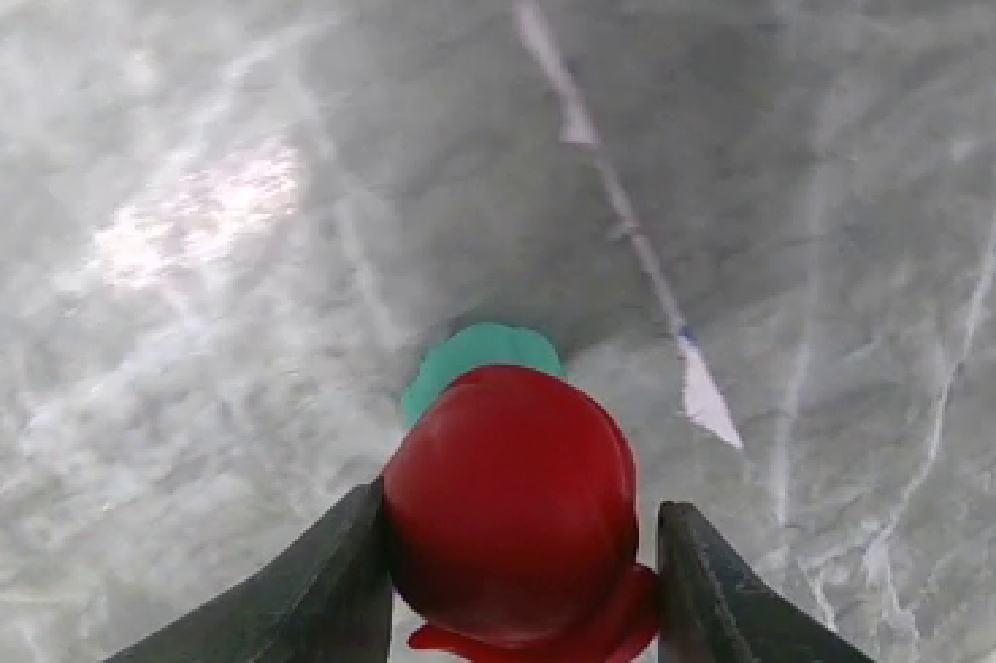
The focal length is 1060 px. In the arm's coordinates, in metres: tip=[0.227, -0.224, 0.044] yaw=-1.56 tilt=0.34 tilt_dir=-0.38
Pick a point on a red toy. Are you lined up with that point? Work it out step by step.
Red toy: pixel (512, 523)
Where the gripper would land: (533, 519)
Error right in the image ≈ -0.003 m
Error up in the image ≈ 0.012 m
Image right, in the arm's axes = (cos(yaw), sin(yaw)) = (cos(-1.56), sin(-1.56)) = (0.011, -1.000)
Image up, in the arm's axes = (-sin(yaw), cos(yaw)) = (1.000, 0.011)
Move = error right * image right + error up * image up = -0.003 * (0.011, -1.000) + 0.012 * (1.000, 0.011) = (0.012, 0.003) m
New position = tip + move = (0.227, -0.224) + (0.012, 0.003) = (0.239, -0.221) m
Distance to move = sqrt(0.012^2 + 0.003^2) = 0.012 m
Lined up (within 0.02 m)? 0.012 < 0.02, so yes
